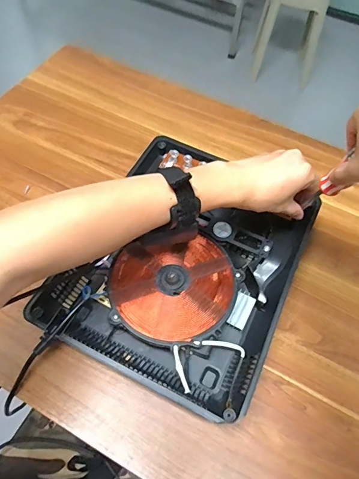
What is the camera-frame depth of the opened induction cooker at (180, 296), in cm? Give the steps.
Edges: (217, 157), (123, 374)
True size parallel to the image plane ≈ 31.7 cm
Apparent size = √((217 − 123)² + (374 − 157)²) = 236 px
Focal length ≈ 370 px
Distance = focal length × true size / apparent size = 370 × 31.7 / 236 = 49.7 cm
